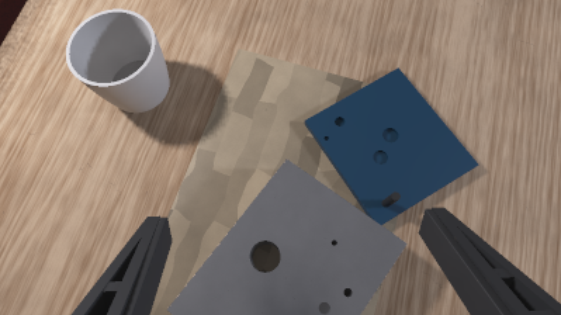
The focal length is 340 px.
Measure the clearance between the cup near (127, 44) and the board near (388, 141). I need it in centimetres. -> about 16.8 centimeters
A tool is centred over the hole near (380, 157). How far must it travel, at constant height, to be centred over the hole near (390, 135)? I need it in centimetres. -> about 2.9 centimeters
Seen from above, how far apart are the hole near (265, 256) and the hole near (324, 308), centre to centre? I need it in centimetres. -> about 7.0 centimeters
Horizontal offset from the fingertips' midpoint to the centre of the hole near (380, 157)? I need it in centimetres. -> about 15.3 centimeters
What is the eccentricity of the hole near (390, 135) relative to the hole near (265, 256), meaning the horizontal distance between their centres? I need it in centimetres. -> about 19.2 centimeters
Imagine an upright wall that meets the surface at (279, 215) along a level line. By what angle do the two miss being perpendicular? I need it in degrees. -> about 0 degrees
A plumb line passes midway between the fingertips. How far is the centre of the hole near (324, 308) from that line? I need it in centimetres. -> about 5.3 centimeters
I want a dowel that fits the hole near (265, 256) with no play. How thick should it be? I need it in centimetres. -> about 2.9 centimeters
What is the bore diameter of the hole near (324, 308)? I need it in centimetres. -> about 1.0 centimeters
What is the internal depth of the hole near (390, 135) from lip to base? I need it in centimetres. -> about 0.4 centimeters
